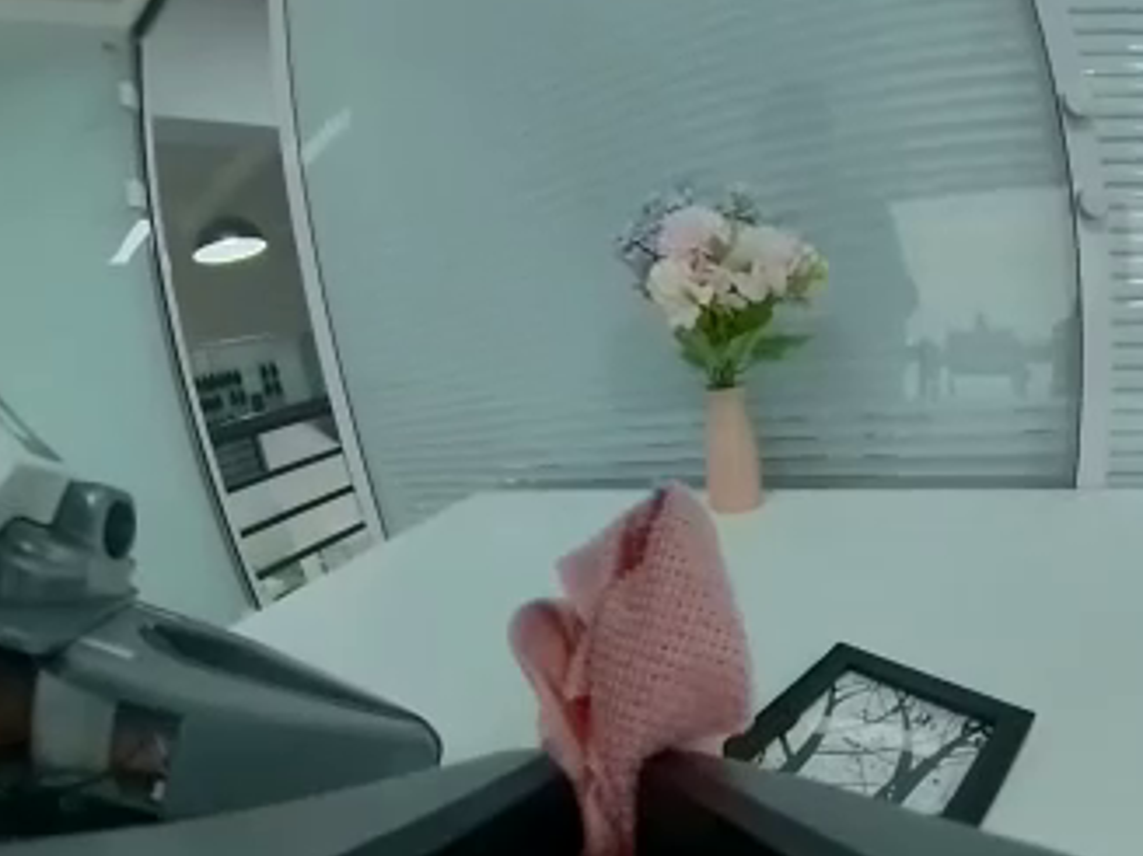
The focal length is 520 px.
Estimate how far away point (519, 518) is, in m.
0.626
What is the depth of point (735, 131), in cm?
48.3
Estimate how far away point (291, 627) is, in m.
0.440
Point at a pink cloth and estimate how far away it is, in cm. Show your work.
Position in the image: (630, 644)
Edge pixels: (539, 733), (750, 683)
Span in pixels = √((750 − 539)² + (733 − 683)²) = 217 px
Physical span ≈ 4.4 cm
Distance = focal length × physical span / span in pixels = 520 × 4.4 / 217 = 10.5 cm
